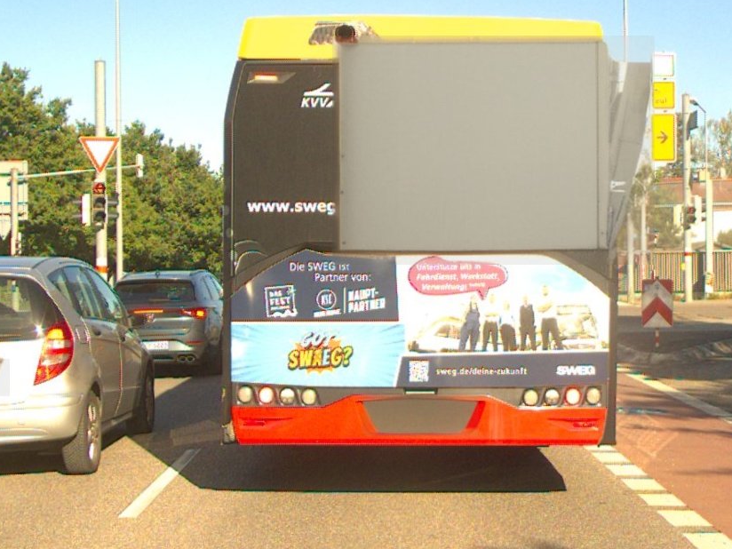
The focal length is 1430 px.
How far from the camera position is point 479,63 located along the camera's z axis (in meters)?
8.97

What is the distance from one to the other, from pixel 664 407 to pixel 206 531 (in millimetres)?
8295

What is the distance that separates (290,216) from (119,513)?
2078mm

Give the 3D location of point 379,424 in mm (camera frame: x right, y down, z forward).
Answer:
(88, 897, 9040)

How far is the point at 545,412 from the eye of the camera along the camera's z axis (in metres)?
9.11

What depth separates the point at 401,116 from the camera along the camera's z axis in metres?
8.96

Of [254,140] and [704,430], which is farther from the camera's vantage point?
[704,430]

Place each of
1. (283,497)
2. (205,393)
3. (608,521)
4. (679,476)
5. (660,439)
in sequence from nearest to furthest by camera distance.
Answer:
(608,521) → (283,497) → (679,476) → (660,439) → (205,393)

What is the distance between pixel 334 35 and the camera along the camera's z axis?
363 inches

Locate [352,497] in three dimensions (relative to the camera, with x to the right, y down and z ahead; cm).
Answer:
(-9, 140, 950)

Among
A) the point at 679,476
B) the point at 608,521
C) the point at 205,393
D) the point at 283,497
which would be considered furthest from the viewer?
the point at 205,393

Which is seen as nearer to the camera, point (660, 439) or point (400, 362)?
point (400, 362)

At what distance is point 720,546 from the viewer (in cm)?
784

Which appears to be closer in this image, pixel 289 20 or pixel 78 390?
pixel 289 20

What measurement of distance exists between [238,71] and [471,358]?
2.28 m

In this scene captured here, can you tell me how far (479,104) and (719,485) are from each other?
10.5ft

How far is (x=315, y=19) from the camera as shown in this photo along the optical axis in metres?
9.17

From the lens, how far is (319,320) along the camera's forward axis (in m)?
9.07

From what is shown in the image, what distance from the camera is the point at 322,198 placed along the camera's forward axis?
908cm

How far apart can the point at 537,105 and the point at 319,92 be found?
1.38 meters

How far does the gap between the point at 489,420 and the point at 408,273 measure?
103cm

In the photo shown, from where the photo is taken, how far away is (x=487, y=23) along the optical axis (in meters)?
9.12

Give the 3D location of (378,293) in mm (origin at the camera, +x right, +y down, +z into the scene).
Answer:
(82, 114, 9032)
